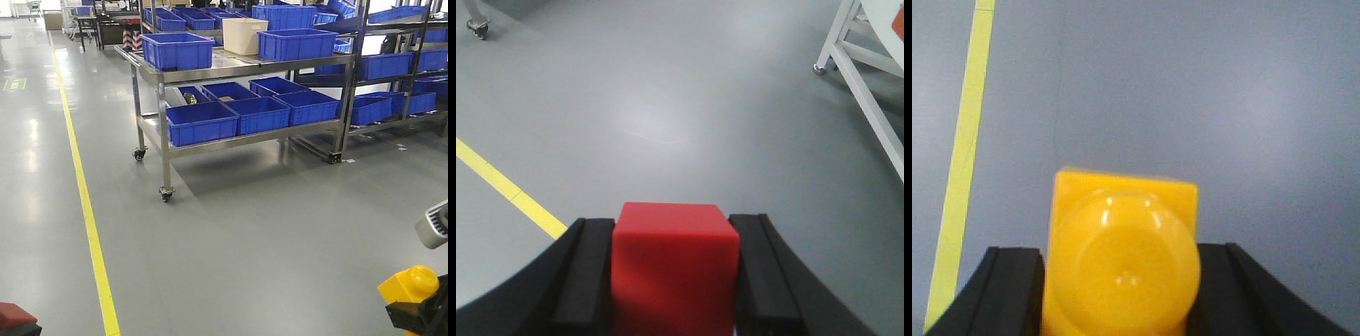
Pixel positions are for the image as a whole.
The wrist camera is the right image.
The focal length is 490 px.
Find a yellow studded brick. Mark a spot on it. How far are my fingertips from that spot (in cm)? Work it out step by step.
Where the fingertips would meet: pixel (1112, 273), depth ≈ 12.0 cm
Yellow studded brick: pixel (1127, 202), depth ≈ 10.6 cm
Ahead = object depth - fingertip depth = 10.6 - 12.0 = -1.4 cm
Right of the fingertips ≈ 0.3 cm
Down from the fingertips ≈ -1.9 cm
Total distance = sqrt(ahead^2 + right^2 + down^2) = sqrt((-1.4)^2 + 0.3^2 + (-1.9)^2) = 2.4 cm
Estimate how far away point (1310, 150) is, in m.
1.300
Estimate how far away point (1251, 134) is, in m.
1.285
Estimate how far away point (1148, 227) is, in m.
0.100
